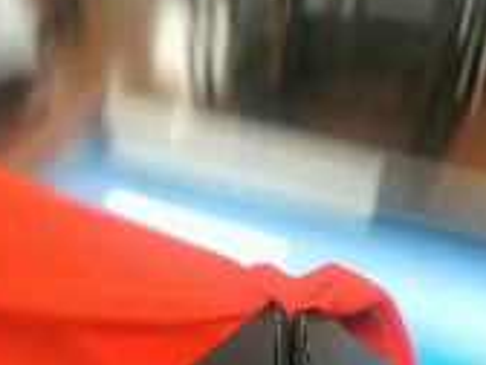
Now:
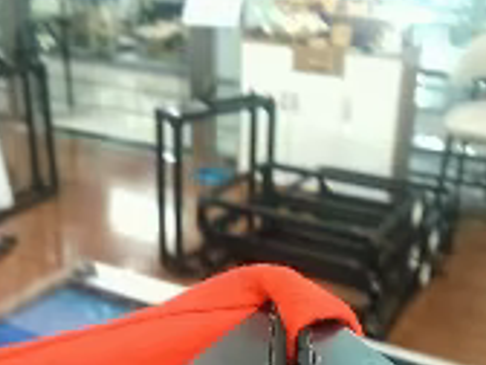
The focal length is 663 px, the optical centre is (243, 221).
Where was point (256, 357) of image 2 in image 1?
on the gripper
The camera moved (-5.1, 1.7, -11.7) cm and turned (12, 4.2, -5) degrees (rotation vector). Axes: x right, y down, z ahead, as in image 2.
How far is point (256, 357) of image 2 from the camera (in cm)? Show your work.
Same point in image 1: it moves with the camera, so can't triangulate
Depth ≈ 12.7 cm
